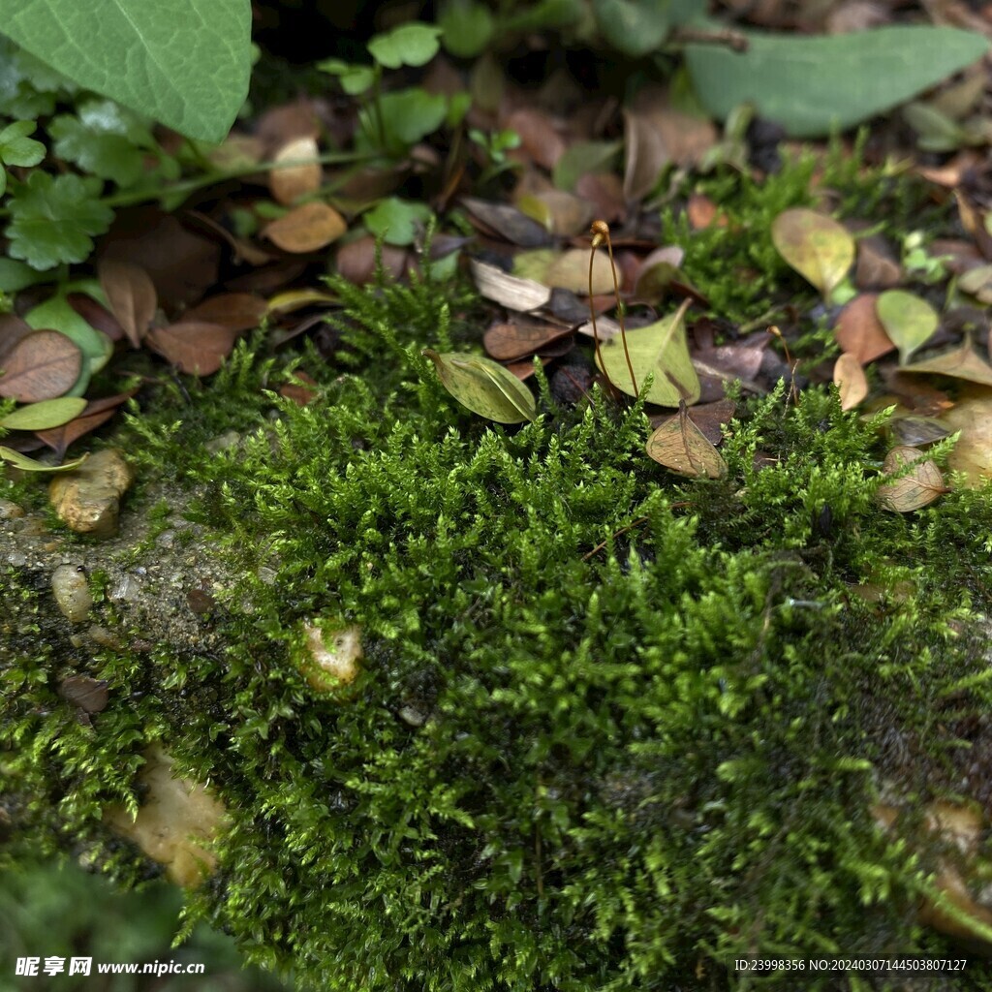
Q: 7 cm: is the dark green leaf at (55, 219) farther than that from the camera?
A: yes
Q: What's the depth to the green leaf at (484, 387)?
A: approximately 16.9 cm
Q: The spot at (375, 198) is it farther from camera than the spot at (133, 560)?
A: yes
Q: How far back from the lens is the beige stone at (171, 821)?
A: approximately 16.8 cm
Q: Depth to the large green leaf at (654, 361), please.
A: approximately 17.6 cm
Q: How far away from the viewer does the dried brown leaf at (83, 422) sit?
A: approximately 17.7 cm
